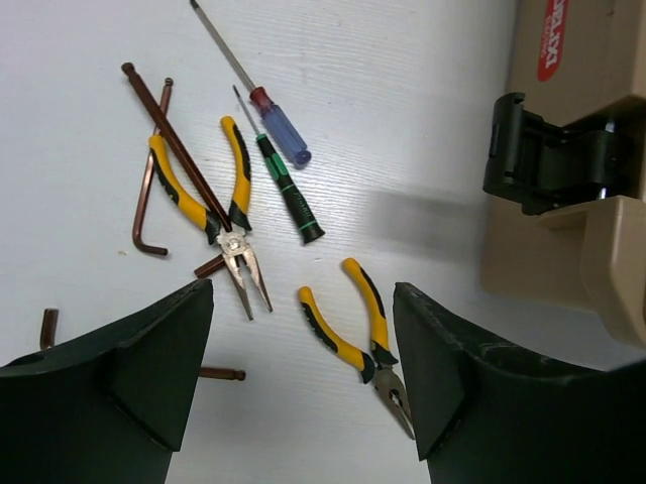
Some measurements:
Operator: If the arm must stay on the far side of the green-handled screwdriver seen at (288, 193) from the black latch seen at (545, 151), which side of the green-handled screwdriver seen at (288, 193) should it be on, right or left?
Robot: left
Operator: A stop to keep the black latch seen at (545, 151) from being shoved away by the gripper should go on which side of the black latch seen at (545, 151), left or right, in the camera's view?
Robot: right
